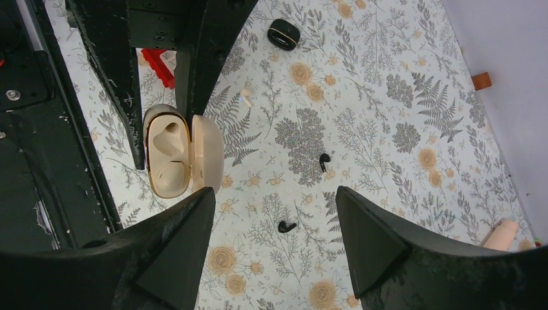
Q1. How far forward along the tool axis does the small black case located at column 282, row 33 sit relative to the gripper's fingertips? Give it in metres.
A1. Roughly 0.365 metres.

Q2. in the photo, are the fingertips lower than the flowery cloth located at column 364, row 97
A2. Yes.

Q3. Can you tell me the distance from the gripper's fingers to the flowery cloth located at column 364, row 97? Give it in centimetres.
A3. 41.2 centimetres.

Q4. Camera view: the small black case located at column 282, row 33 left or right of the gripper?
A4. Right!

